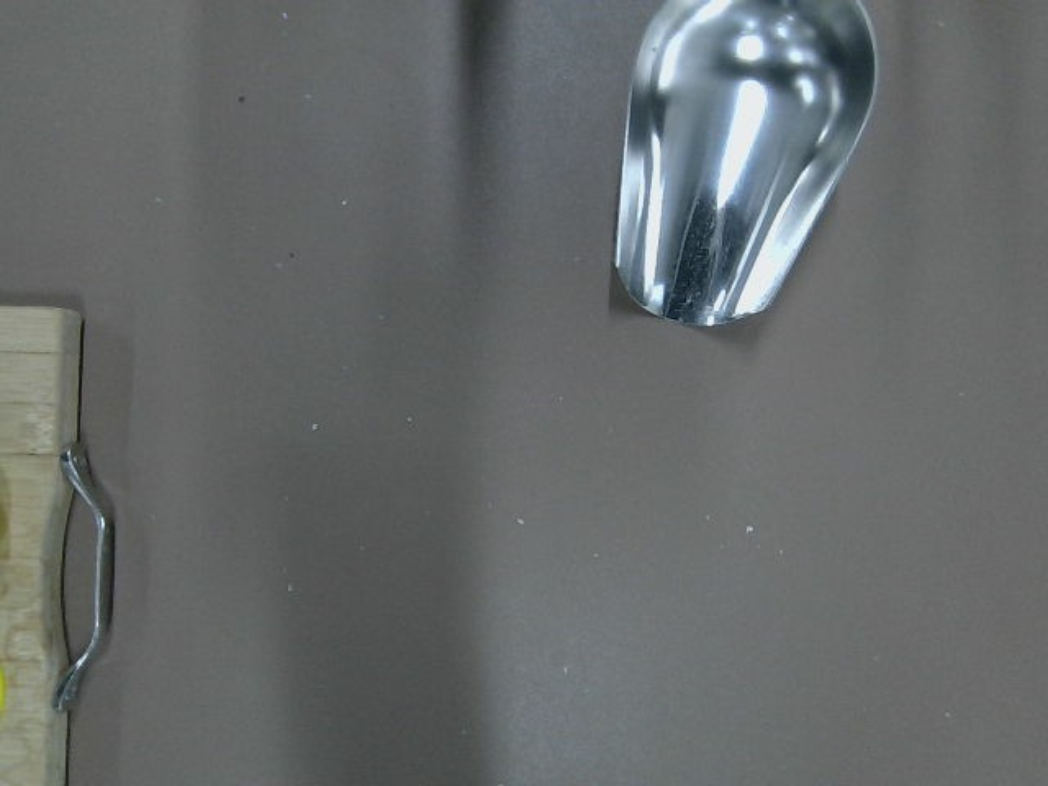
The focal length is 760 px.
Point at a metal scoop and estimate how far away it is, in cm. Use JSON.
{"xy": [750, 99], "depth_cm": 32.0}
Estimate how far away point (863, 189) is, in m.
0.345
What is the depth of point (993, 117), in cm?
34.4
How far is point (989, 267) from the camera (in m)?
0.343
